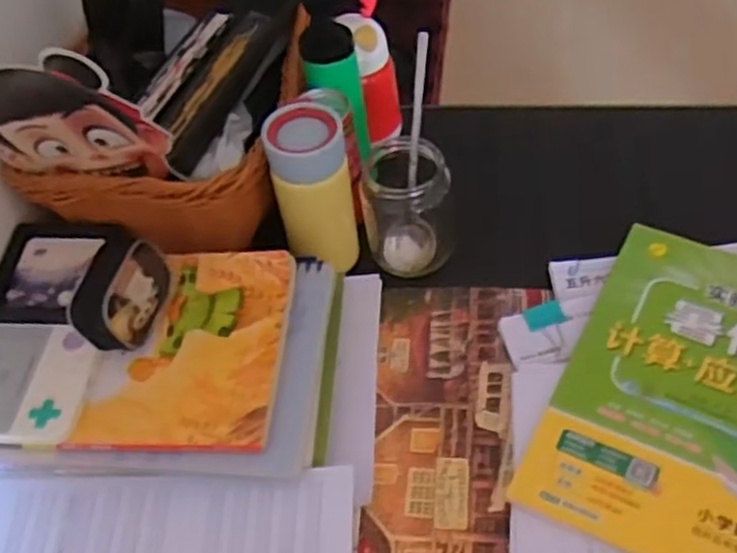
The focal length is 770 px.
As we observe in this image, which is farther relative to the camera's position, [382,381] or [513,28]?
[513,28]

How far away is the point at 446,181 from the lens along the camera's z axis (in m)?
0.625

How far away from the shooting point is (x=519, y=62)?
4.629 ft

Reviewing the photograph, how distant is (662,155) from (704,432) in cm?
33.3

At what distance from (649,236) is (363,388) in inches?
11.21

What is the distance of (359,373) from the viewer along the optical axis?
2.033 ft

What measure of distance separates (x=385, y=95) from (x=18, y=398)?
1.376 ft

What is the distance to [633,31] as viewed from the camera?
4.814ft

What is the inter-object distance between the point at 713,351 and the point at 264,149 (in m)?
0.386

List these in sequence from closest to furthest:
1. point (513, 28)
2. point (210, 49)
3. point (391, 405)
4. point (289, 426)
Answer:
point (289, 426)
point (391, 405)
point (210, 49)
point (513, 28)

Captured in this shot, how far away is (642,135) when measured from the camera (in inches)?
30.44

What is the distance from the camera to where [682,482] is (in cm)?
51.9

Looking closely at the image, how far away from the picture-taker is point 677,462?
1.725ft

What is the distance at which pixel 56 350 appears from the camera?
23.10 inches

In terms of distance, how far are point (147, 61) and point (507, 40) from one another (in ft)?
2.980

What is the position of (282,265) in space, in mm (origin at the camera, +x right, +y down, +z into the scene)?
(-68, -9, 617)

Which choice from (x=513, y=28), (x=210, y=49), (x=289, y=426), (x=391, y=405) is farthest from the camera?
(x=513, y=28)

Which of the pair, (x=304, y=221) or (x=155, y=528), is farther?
(x=304, y=221)

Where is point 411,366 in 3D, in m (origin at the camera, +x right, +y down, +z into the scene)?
(0.035, 0.075, 0.635)

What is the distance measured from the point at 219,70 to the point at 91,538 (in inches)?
14.91

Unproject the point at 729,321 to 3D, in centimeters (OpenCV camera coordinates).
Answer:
(29.1, 3.6, 60.1)

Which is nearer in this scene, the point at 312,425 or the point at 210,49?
the point at 312,425

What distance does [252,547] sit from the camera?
0.532 m
